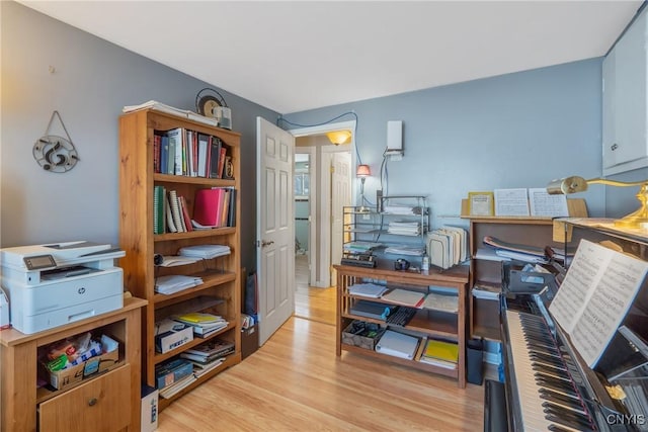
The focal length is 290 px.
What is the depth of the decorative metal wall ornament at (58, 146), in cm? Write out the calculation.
Edge pixels: (52, 111), (77, 163)
Real size ≈ 30.1 cm
Size in the image = √((77 − 52)² + (163 − 111)²) = 58 px
Distance from the camera = focal length × real size / size in the image = 290 × 30.1 / 58 = 150.5 cm
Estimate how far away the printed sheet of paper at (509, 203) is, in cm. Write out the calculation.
Edge pixels: (494, 202), (528, 202)
Real size ≈ 23.8 cm
Size in the image = 528 − 494 = 34 px
Distance from the camera = focal length × real size / size in the image = 290 × 23.8 / 34 = 203.0 cm
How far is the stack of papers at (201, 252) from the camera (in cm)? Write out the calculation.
Edge pixels: (178, 252), (231, 252)
Real size ≈ 35.9 cm
Size in the image = 231 − 178 = 53 px
Distance from the camera = focal length × real size / size in the image = 290 × 35.9 / 53 = 196.4 cm
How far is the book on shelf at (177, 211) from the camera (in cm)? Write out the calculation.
Edge pixels: (172, 190), (182, 232)
Real size ≈ 26.8 cm
Size in the image = √((182 − 172)² + (232 − 190)²) = 43 px
Distance from the camera = focal length × real size / size in the image = 290 × 26.8 / 43 = 180.7 cm
